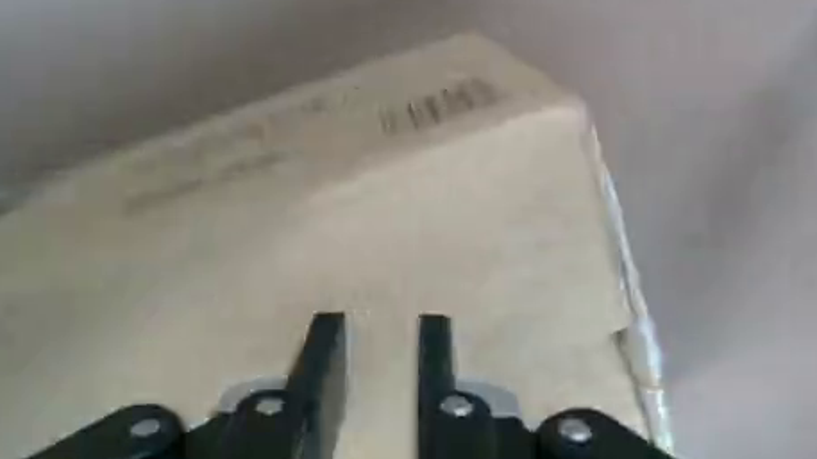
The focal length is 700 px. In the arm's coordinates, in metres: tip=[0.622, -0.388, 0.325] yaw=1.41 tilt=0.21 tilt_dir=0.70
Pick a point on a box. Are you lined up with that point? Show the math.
Box: at (383, 208)
Where the gripper would land: (354, 167)
Offset right in the image: about 0.011 m
Offset up in the image: about -0.014 m
Image right, in the arm's axes = (cos(yaw), sin(yaw)) = (cos(1.41), sin(1.41)) = (0.160, 0.987)
Image up, in the arm's axes = (-sin(yaw), cos(yaw)) = (-0.987, 0.160)
Move = offset right * image right + offset up * image up = 0.011 * (0.160, 0.987) + (-0.014) * (-0.987, 0.160) = (0.016, 0.009) m
Goal = tip + move = (0.622, -0.388) + (0.016, 0.009) = (0.638, -0.379) m
Distance to move = sqrt(0.016^2 + 0.009^2) = 0.018 m
Lined up (within 0.02 m)? 0.018 < 0.02, so yes
